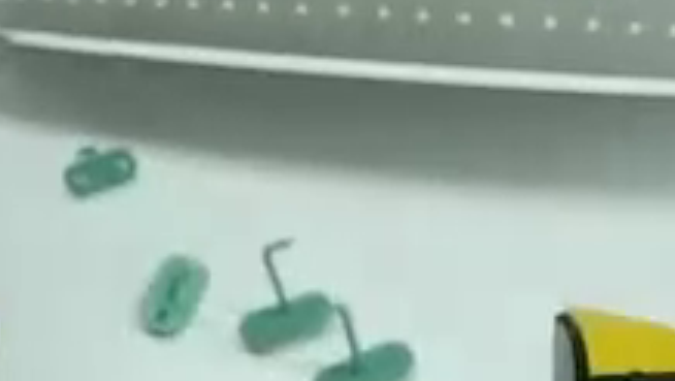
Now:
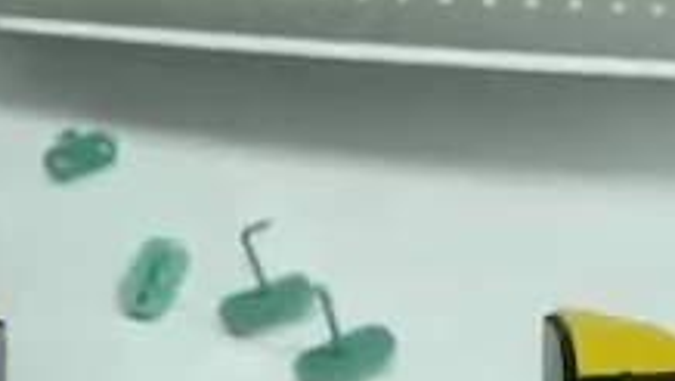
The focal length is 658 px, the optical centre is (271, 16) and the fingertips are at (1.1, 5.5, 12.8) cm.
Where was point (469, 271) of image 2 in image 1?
[486, 287]
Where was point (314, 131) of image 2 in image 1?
[333, 149]
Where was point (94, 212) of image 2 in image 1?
[114, 228]
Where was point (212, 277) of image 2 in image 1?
[232, 294]
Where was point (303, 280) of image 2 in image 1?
[323, 298]
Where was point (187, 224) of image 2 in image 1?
[207, 242]
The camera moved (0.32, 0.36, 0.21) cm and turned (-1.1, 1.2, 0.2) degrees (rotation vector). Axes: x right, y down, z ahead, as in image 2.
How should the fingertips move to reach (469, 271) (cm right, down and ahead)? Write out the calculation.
Match in image 1: (486, 287)
Lens distortion: too large to triangulate
Estimated depth ~ 28.2 cm
Right of the camera ~ 9.2 cm
Down from the camera ~ 11.9 cm
Offset = (right, down, depth) - fingertips = (9.2, 11.9, 28.2) - (1.1, 5.5, 12.8) = (8.1, 6.4, 15.4) cm
If I closed now, would that point be between the fingertips? no
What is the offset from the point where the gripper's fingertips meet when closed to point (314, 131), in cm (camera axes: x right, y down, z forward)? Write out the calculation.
Match in image 1: (333, 149)
Lens distortion: small
With the camera's turn undone = (333, 149) rotated by (1.1, -1.2, -0.2) degrees = (319, 135)
Parallax in x = 319 - 314 = 5 px, too small to triangulate
Estimated depth ~ 37.7 cm
Right of the camera = (x - centre x) * depth / focal length = (314 - 271) * 37.7 / 658 = 2.5 cm
Down from the camera = (y - centre y) * depth / focal length = (131 - 16) * 37.7 / 658 = 6.6 cm
Offset = (right, down, depth) - fingertips = (2.5, 6.6, 37.7) - (1.1, 5.5, 12.8) = (1.4, 1.1, 24.9) cm
If I closed now, would that point be between the fingertips? no
